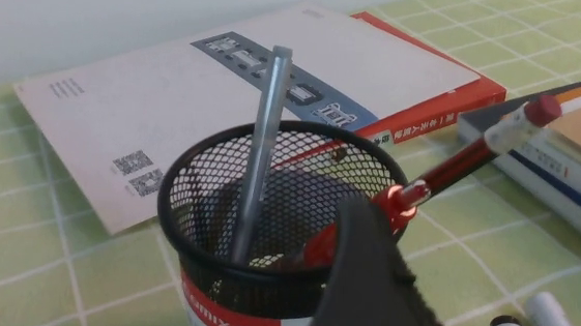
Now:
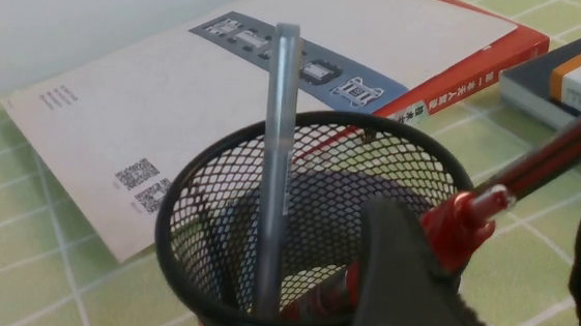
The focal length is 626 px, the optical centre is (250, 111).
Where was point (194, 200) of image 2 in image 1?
[189, 178]
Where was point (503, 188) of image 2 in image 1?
[423, 183]
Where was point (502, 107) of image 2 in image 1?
[457, 144]
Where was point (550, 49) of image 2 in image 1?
[506, 99]
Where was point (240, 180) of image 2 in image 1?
[228, 169]
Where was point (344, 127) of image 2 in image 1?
[318, 137]
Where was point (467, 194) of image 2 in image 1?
[399, 187]
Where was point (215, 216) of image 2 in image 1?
[204, 196]
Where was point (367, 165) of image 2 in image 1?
[331, 169]
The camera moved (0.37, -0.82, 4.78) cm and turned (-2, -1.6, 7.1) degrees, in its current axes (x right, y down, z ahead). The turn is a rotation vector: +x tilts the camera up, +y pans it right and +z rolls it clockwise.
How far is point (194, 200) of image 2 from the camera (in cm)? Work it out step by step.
Match in image 1: (189, 178)
Lens distortion: small
Without the rotation = (189, 178) rotated by (2, 1.6, -7.1) degrees = (214, 162)
Parallax in y = 162 - 200 = -38 px
Pixels from centre = 162 - 111 = 51 px
Depth = (focal length × move down - pixels from centre × move ahead) / parallax = (626 × (-0.82) - 51 × 4.78) / (-38) = (-513.32 - 243.78) / (-38) = -757.1 / (-38) = 19.9 cm
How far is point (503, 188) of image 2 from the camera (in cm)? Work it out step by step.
Match in image 1: (423, 183)
Lens distortion: small
Without the rotation = (423, 183) rotated by (2, 1.6, -7.1) degrees = (448, 138)
Parallax in x = 448 - 503 = -55 px
Pixels from centre = 448 - 250 = 198 px
Depth = (focal length × move right - pixels from centre × move ahead) / parallax = (626 × 0.37 - 198 × 4.78) / (-55) = (231.62 - 946.44) / (-55) = -714.82 / (-55) = 13.0 cm
